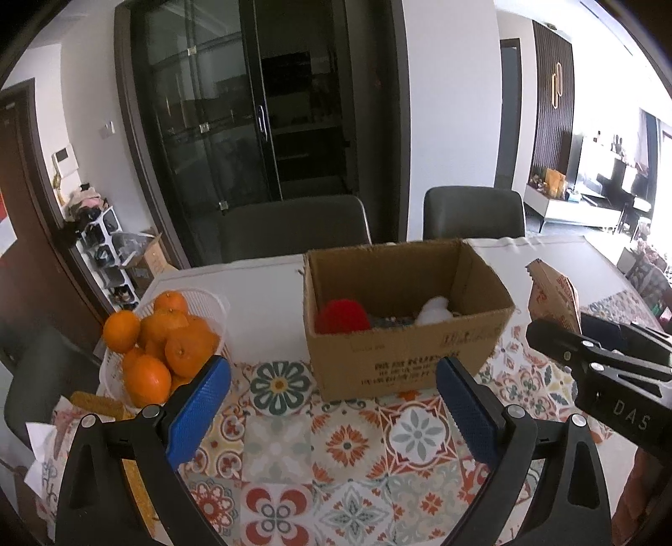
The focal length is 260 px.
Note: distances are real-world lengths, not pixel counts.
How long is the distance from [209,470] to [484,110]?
1.78 m

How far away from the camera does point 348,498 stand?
23.0 centimetres

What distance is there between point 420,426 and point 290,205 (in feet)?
1.74

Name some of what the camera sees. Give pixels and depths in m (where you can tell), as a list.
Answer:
- patterned tablecloth (349, 445): 0.286 m
- box (403, 360): 0.269 m
- printed pouch (55, 452)

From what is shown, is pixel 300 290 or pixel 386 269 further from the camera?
pixel 300 290

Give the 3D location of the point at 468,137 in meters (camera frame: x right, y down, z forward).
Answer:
(0.764, -0.836, 1.142)

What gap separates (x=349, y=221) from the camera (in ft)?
1.98

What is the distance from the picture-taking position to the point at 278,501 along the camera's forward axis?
0.23m

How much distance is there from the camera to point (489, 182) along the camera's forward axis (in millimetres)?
1325

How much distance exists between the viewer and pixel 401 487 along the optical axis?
23.3 cm

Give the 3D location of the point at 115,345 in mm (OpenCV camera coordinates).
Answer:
(-368, 100, 313)

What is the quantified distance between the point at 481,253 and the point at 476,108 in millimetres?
1096

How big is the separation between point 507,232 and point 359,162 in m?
1.08

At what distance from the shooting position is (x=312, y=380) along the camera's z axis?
0.37 metres

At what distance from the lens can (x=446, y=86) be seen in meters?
0.95

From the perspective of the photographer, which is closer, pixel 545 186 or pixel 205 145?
pixel 205 145

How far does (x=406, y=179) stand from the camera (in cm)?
131.7

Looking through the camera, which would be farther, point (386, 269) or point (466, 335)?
point (386, 269)
